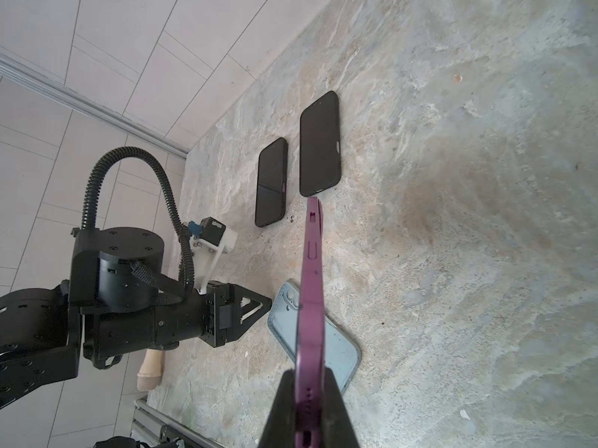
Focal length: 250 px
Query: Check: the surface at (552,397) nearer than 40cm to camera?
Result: yes
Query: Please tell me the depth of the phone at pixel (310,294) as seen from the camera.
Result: ~8.5cm
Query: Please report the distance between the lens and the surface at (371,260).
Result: ~28.7cm
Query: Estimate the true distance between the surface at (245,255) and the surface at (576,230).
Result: ~42.2cm
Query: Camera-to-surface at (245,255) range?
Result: ~46.9cm
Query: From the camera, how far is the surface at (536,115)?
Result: ~21.9cm
